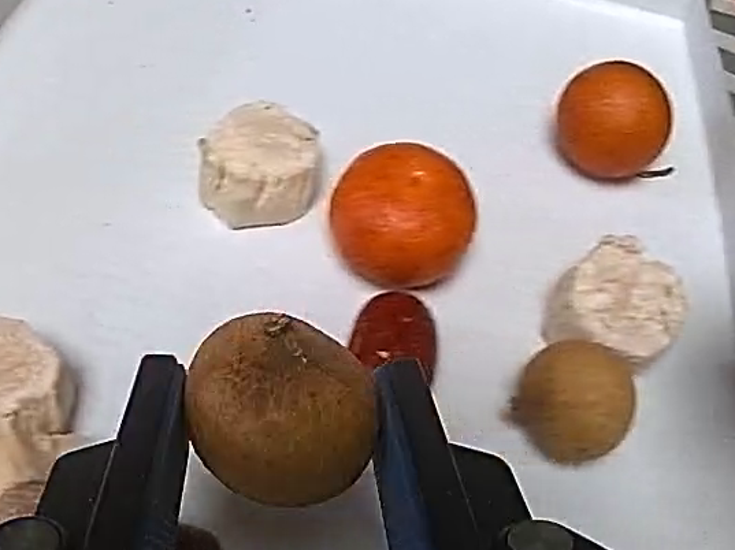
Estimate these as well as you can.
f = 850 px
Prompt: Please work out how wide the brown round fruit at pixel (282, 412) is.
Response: Around 25 mm.

